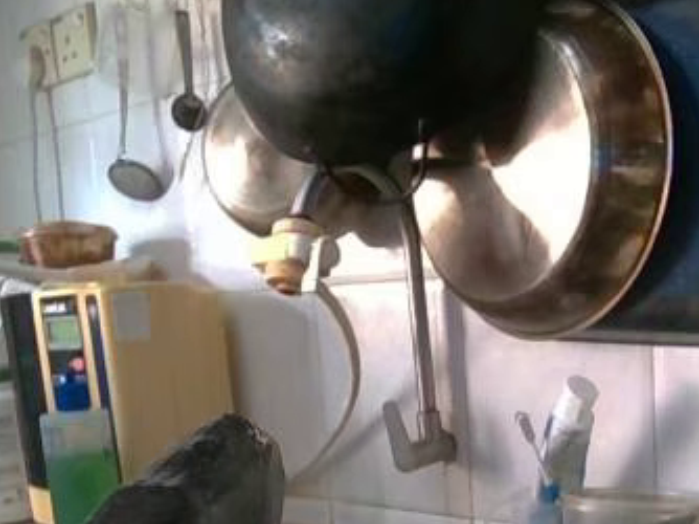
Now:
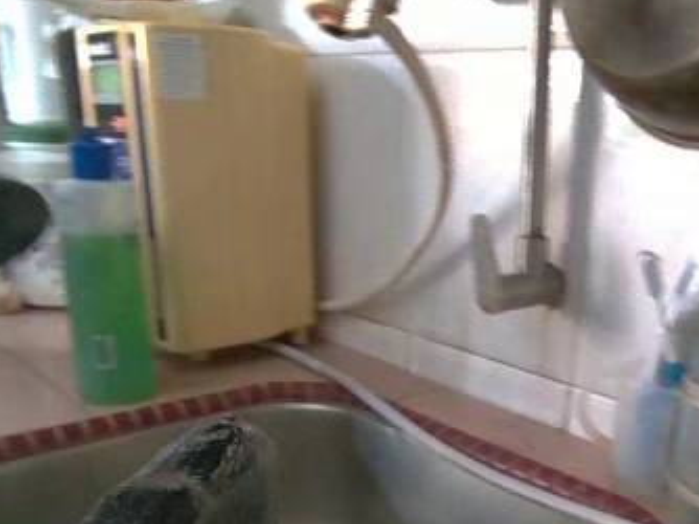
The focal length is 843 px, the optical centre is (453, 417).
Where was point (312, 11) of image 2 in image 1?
[271, 281]
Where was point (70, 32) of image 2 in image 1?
[21, 297]
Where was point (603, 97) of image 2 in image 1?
[466, 311]
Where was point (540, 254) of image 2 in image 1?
[436, 424]
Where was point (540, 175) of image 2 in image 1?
[428, 367]
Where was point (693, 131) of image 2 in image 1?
[535, 329]
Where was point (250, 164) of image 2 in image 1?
[186, 383]
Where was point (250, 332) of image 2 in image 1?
hidden
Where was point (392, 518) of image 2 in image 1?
out of view
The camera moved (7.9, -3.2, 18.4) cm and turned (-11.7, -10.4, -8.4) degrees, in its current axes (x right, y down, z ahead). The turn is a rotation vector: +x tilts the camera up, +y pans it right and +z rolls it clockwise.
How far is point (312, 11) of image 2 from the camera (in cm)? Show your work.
Same point in image 1: (271, 281)
Lens distortion: small
With the camera's turn undone = (271, 281) rotated by (11.7, 10.4, 8.4) degrees = (456, 85)
Parallax in x = 456 − 312 = 144 px
Pixels from centre = 456 − 453 = 3 px
Depth = (focal length × move right − pixels from centre × move ahead) ÷ parallax = (843 × 7.9 − 3 × 18.4) ÷ 144 = (6659.7 − 55.2) ÷ 144 = 6604.5 ÷ 144 = 45.9 cm
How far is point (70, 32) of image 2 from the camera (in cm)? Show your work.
Same point in image 1: (21, 297)
Lens distortion: small
With the camera's turn undone = (21, 297) rotated by (11.7, 10.4, 8.4) degrees = (215, 78)
Parallax in x = 215 − 70 = 145 px
Pixels from centre = 215 − 453 = -238 px
Depth = (focal length × move right − pixels from centre × move ahead) ÷ parallax = (843 × 7.9 − (-238) × 18.4) ÷ 145 = (6659.7 − (-4379.2)) ÷ 145 = 11038.9 ÷ 145 = 76.1 cm
